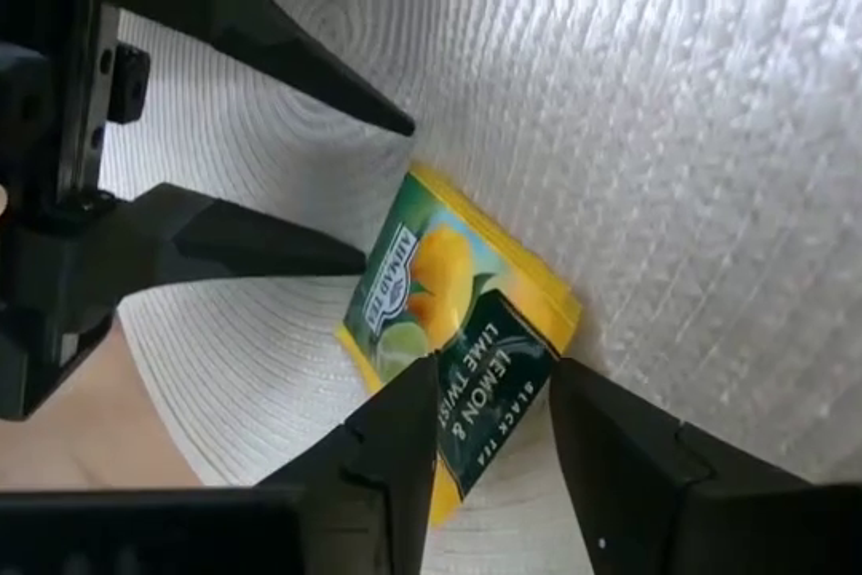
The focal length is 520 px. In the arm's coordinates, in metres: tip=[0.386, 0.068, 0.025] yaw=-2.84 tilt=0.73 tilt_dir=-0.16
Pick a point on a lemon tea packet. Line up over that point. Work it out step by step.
Lemon tea packet: at (460, 296)
Spot straight below the gripper: (540, 365)
Gap right in the picture ≈ -0.025 m
Gap up in the picture ≈ 0.015 m
Picture right, in the arm's axes = (cos(yaw), sin(yaw)) = (cos(-2.84), sin(-2.84)) = (-0.955, -0.297)
Picture up, in the arm's axes = (-sin(yaw), cos(yaw)) = (0.297, -0.955)
Move = gap right × picture right + gap up × picture up = -0.025 × (-0.955, -0.297) + 0.015 × (0.297, -0.955) = (0.028, -0.007) m
New position = tip + move = (0.386, 0.068) + (0.028, -0.007) = (0.414, 0.061) m
Length of the move = √(0.028² + (-0.007)²) = 0.029 m
Already lined up (within 0.02 m)? 0.029 ≥ 0.02, so no
